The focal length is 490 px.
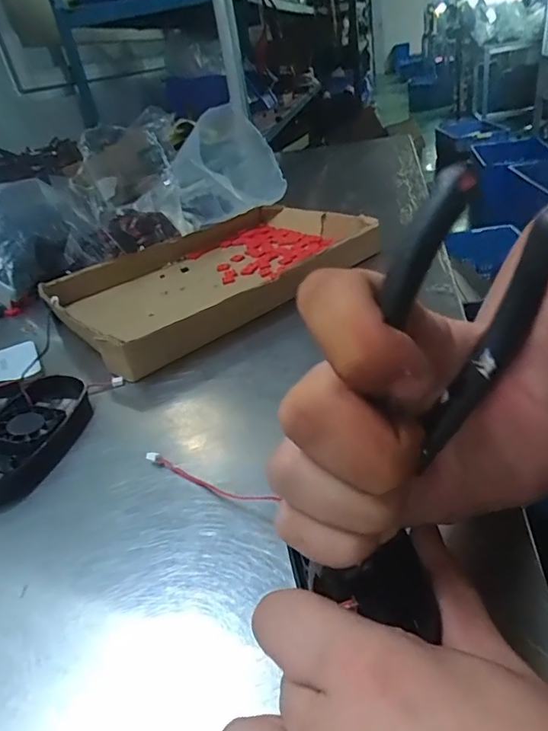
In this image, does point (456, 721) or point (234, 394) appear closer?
point (456, 721)

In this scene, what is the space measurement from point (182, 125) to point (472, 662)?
1.38 metres

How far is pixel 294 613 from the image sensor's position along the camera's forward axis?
0.16m

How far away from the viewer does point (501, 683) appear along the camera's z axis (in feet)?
0.43

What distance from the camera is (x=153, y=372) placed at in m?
0.41

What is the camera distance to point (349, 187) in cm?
135.9

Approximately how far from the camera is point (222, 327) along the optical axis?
0.44m

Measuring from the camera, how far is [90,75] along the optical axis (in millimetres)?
1357

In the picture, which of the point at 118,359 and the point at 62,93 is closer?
the point at 118,359

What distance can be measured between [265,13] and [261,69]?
0.560 ft

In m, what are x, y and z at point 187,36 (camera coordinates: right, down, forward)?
(-0.322, -1.242, 1.866)

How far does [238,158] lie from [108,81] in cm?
88.5

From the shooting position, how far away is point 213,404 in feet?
1.33

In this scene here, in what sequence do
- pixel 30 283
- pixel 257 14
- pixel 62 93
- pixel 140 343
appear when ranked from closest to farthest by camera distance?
pixel 140 343 → pixel 30 283 → pixel 62 93 → pixel 257 14

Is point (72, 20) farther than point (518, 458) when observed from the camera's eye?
Yes

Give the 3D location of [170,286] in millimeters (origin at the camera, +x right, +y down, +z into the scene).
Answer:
(-117, -90, 561)

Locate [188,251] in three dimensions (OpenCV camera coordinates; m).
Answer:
(-0.109, -0.146, 0.632)

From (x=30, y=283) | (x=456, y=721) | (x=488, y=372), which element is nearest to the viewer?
(x=456, y=721)

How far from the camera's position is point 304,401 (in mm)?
133

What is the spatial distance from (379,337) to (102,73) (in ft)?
5.27

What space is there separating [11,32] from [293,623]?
4.364ft

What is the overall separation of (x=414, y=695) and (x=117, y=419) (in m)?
0.31

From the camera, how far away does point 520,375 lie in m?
0.15
